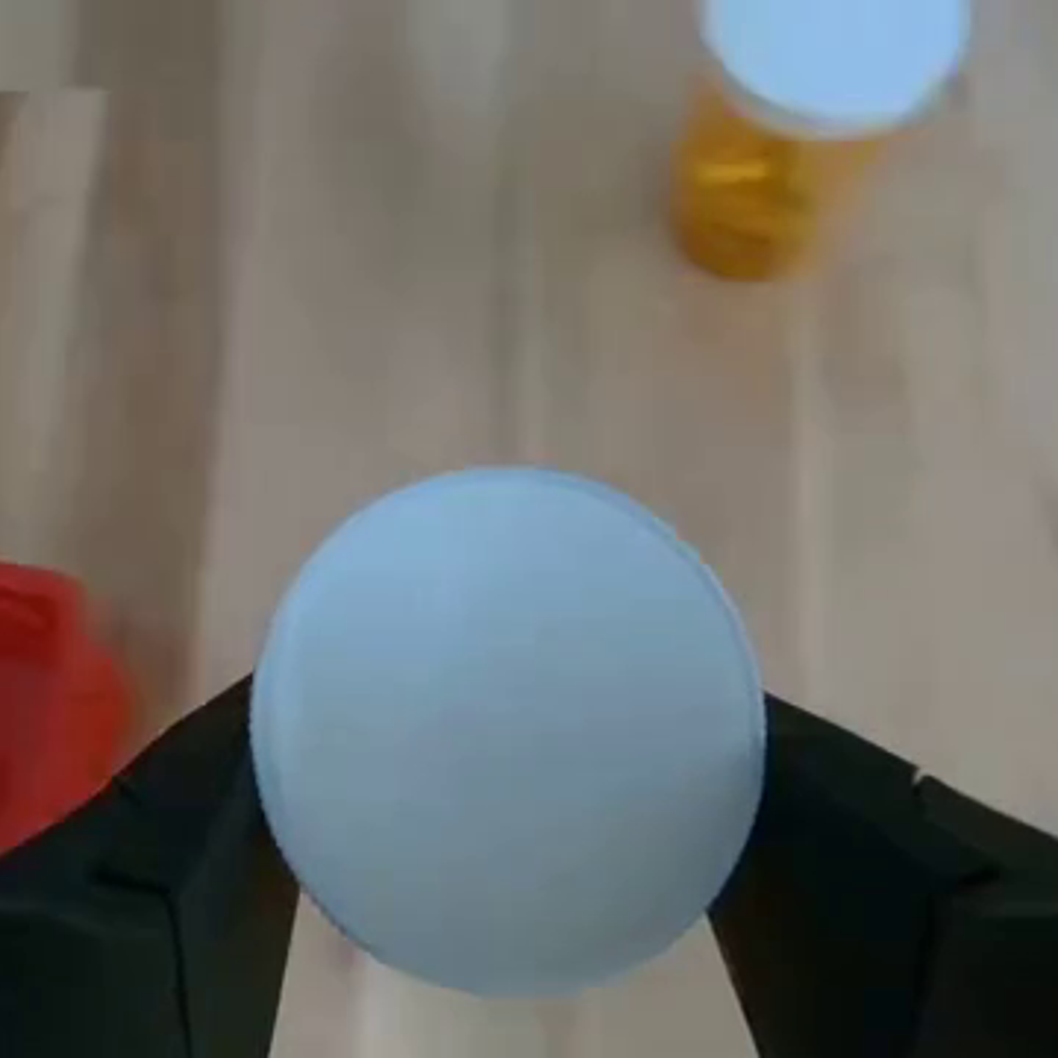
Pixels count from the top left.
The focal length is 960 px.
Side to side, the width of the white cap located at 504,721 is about 0.044 m.
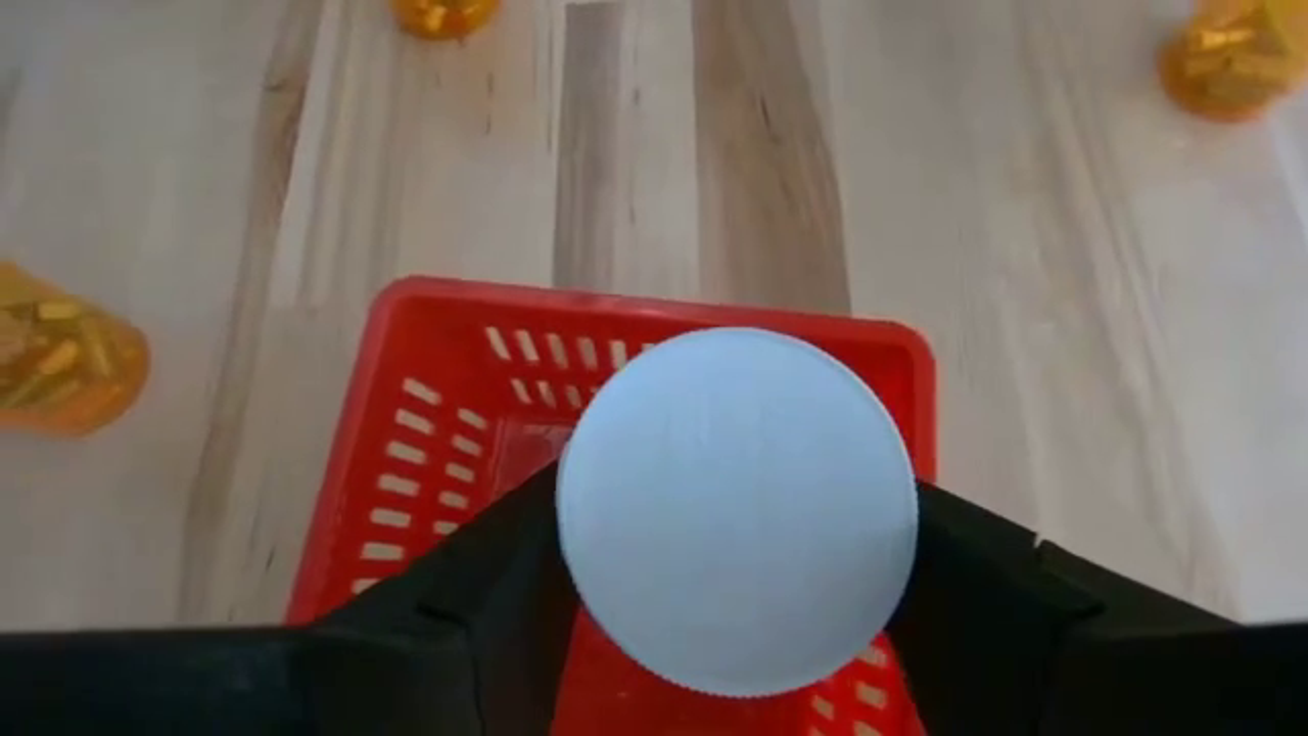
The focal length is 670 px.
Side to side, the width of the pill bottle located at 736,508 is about 0.045 m.
